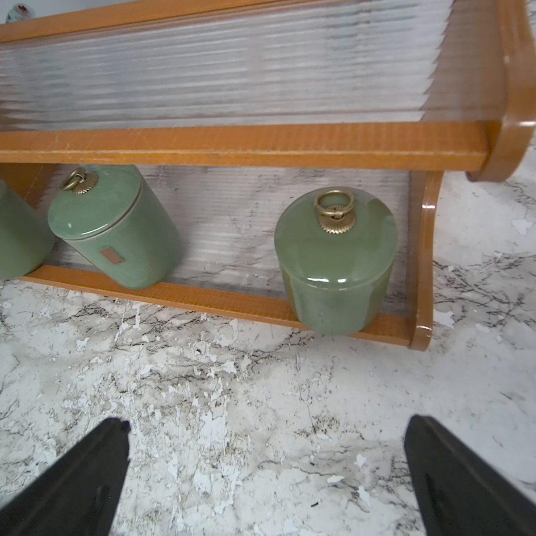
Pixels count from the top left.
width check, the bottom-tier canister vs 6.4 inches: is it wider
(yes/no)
No
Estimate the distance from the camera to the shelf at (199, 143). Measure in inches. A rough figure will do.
6 inches
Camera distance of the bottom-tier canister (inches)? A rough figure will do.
7 inches
